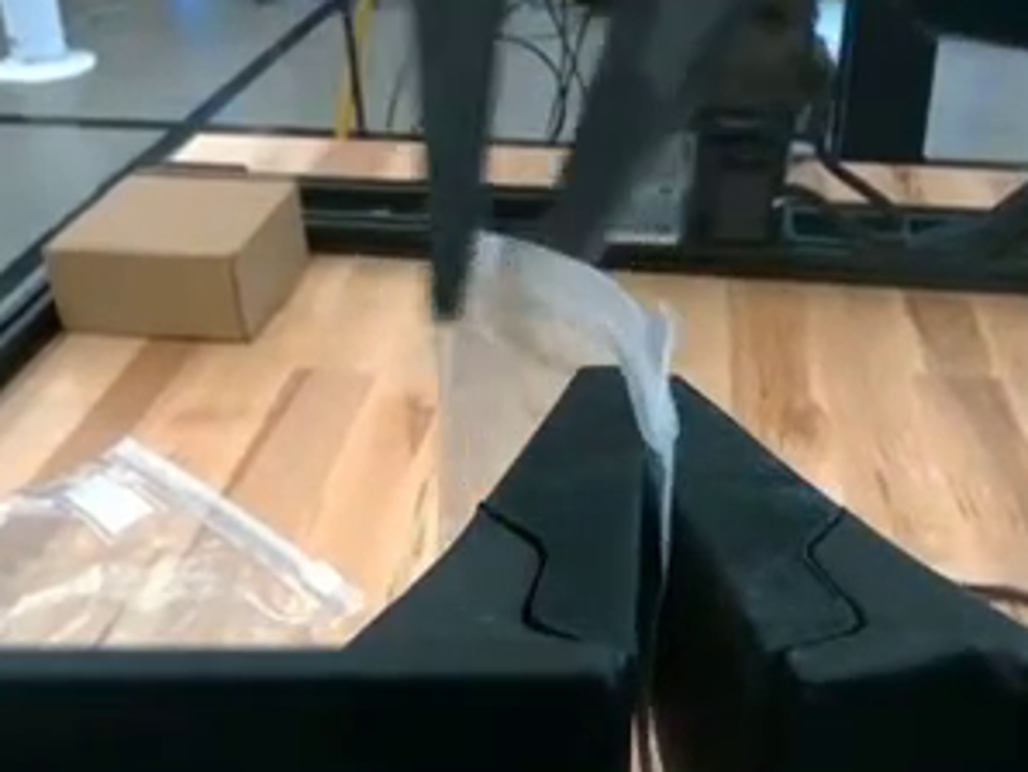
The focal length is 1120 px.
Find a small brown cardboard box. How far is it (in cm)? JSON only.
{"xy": [181, 256], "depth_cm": 58.1}
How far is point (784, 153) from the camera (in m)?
0.64
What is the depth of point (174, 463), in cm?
50.2
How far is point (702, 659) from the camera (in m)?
0.07
